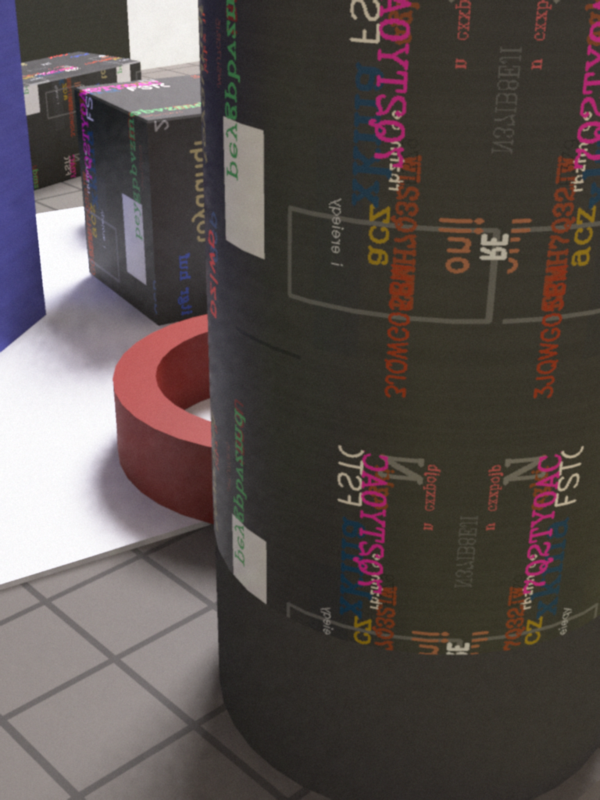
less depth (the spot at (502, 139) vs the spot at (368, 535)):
the spot at (502, 139)
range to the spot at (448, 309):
17.0 centimeters
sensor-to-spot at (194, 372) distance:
36.4 centimeters
